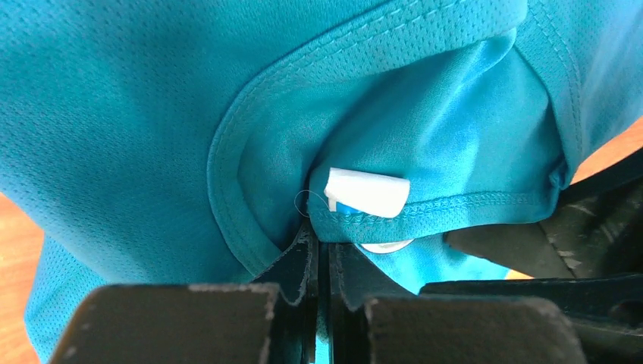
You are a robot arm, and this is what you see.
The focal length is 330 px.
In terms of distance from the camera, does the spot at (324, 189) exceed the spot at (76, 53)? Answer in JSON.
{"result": true}
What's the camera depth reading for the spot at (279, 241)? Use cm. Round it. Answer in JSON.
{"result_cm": 12}
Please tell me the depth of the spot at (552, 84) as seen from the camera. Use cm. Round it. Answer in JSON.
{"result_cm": 11}
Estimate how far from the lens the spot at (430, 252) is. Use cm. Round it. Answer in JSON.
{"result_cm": 17}
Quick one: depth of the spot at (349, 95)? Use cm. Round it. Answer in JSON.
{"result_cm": 10}
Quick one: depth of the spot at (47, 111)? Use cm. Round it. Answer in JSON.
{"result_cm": 8}
